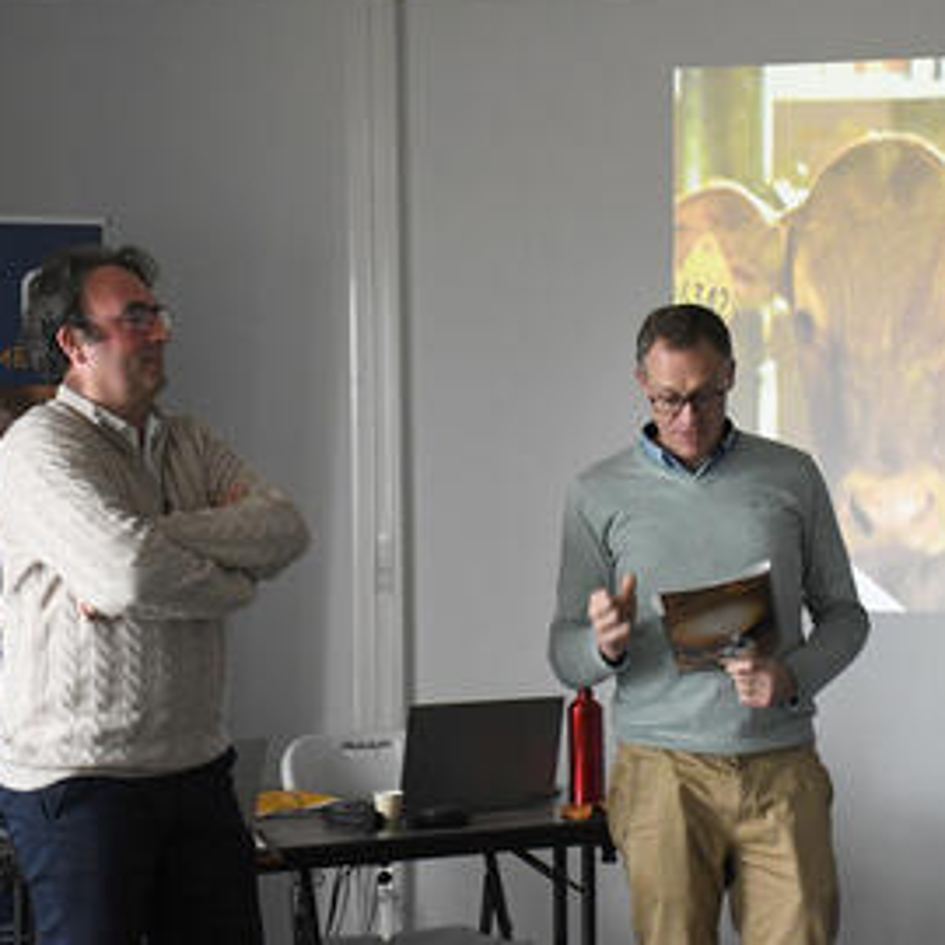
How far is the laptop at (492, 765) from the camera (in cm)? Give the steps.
Opposite edges: (402, 757), (560, 757)
Real span: about 32.2 cm
Span in pixels = 560 - 402 = 158 px
Focal length: about 1860 px
Distance = focal length * real span / span in pixels = 1860 * 32.2 / 158 = 379.1 cm
